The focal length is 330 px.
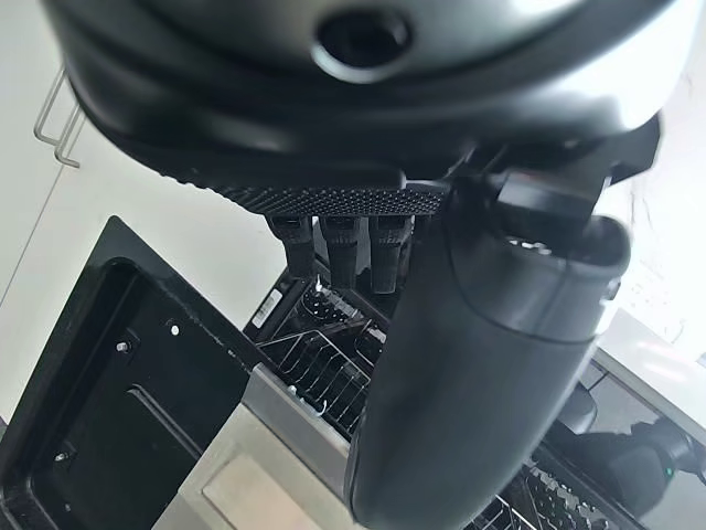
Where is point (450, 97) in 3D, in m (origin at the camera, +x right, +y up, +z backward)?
(0.011, 0.025, -0.045)

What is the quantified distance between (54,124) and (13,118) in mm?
113

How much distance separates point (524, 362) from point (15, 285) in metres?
0.826

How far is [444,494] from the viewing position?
79mm

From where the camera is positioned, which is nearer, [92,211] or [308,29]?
[308,29]

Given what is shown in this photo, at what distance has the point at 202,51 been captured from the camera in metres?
0.043

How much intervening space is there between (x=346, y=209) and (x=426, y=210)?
0.020 meters

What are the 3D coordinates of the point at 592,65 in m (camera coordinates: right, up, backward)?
(0.028, 0.026, -0.041)

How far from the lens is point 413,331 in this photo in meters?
0.072

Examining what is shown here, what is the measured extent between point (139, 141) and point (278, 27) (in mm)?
30

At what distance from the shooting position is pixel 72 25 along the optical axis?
4.2 centimetres

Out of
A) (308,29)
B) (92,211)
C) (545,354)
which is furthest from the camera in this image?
(92,211)

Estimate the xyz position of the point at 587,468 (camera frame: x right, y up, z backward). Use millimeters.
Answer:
(229, -198, -348)

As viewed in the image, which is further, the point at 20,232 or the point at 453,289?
the point at 20,232

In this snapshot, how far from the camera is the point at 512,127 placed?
48 mm

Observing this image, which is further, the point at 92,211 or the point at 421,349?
the point at 92,211

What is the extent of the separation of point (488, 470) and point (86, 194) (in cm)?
67.3

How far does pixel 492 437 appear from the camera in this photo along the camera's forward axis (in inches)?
2.80

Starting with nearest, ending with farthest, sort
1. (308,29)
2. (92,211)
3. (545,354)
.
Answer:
(308,29) < (545,354) < (92,211)

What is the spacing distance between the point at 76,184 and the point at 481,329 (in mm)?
690

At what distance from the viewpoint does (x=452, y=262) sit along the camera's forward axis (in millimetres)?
63

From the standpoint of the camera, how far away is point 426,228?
0.072 metres

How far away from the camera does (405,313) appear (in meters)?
0.074
